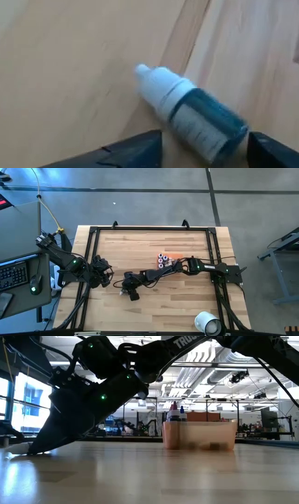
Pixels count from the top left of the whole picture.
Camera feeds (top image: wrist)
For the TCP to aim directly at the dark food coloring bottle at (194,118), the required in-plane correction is 6 millimetres to the left and 12 millimetres up.
